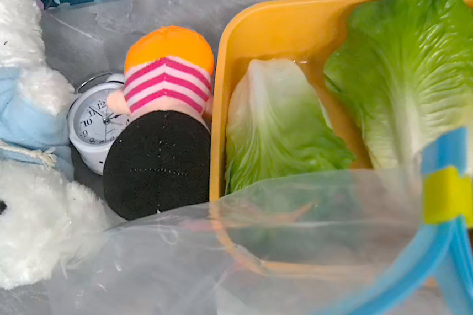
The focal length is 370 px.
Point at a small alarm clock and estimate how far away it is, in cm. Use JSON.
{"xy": [96, 124], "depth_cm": 39.1}
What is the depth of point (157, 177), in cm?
30.4
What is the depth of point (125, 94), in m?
0.350
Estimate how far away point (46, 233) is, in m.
0.322
